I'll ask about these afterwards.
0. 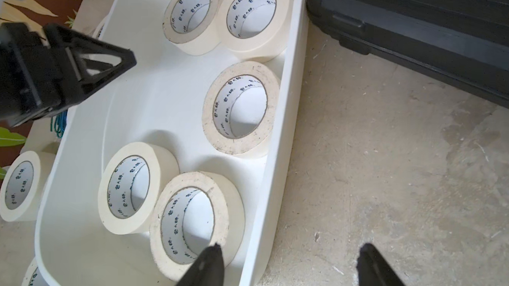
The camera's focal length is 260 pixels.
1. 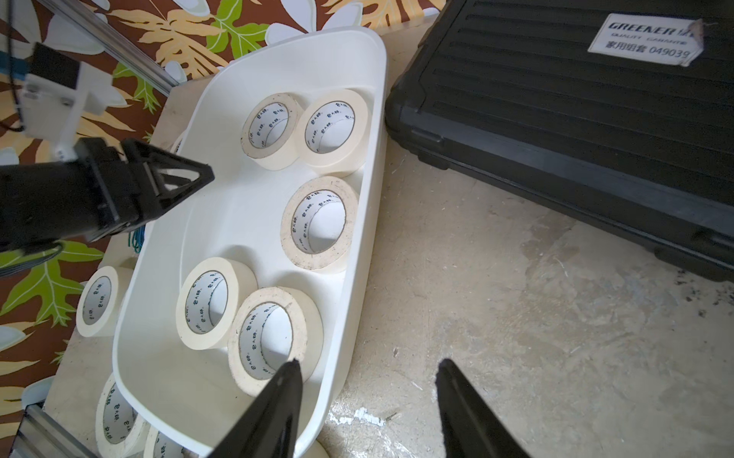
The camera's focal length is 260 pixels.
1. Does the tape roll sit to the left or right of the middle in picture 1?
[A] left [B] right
[A]
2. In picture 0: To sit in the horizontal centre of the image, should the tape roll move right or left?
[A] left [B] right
[B]
